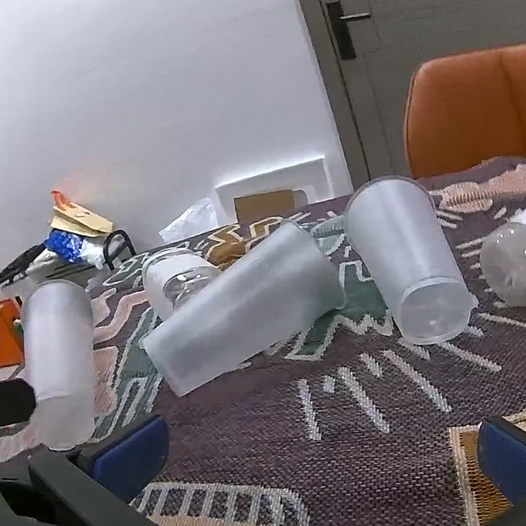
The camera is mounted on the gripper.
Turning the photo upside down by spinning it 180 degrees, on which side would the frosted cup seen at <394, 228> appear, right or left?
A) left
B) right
A
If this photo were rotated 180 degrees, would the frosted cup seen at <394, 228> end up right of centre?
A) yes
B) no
B
